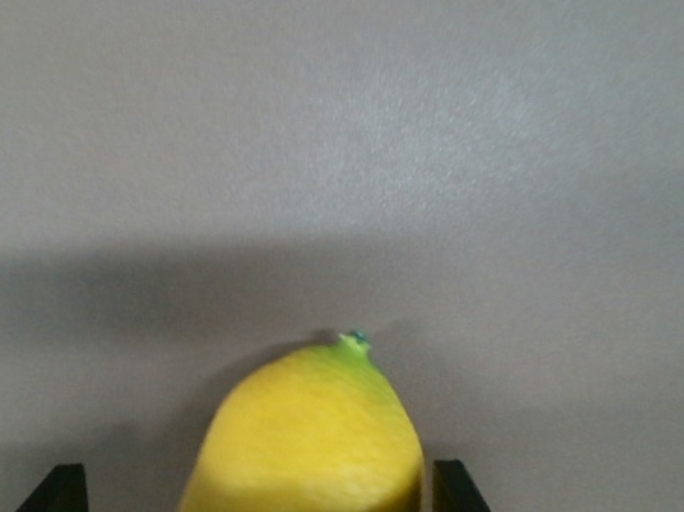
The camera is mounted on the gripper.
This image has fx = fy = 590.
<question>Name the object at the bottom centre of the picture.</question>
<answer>It is a yellow lemon with a greenish stem end.</answer>
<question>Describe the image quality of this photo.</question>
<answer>Slightly soft and grainy, with muted lighting.</answer>
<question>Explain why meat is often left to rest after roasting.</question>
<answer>Resting lets the juices settle back into the meat, so less is lost when it is carved.</answer>
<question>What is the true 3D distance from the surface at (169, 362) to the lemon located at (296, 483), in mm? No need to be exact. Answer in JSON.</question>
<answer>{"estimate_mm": 62}</answer>
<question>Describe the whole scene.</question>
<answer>A lemon sits on a plain grey surface at the bottom of the view, partly cut off by the frame. Dark gripper tips show on either side of it. Soft shadows fall across the surface, with a faint shiny patch towards the upper right.</answer>
